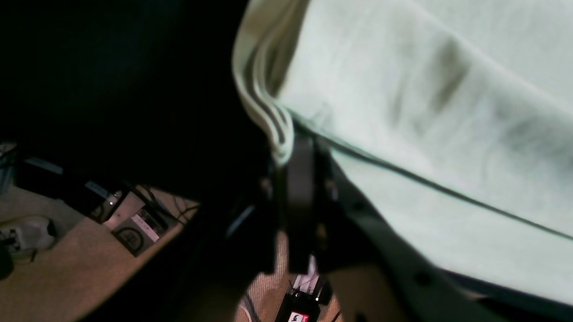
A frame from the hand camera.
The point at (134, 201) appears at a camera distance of 86.5 cm.
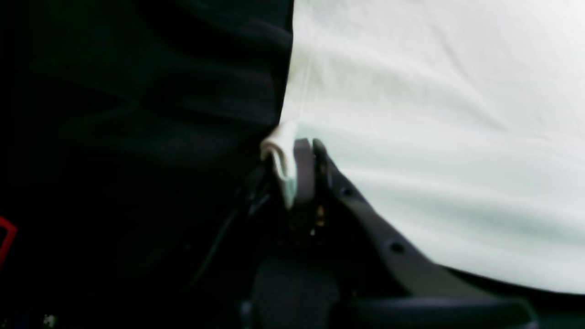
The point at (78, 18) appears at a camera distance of 20.1 cm.
